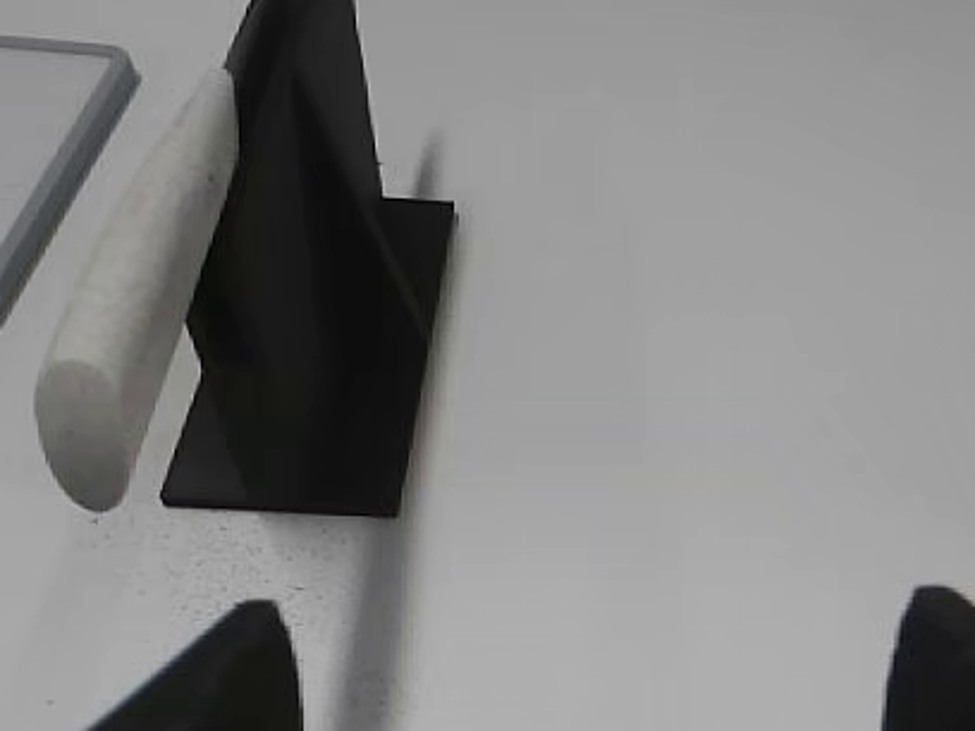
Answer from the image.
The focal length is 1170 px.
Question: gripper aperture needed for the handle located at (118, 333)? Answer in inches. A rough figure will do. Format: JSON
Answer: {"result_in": 1}

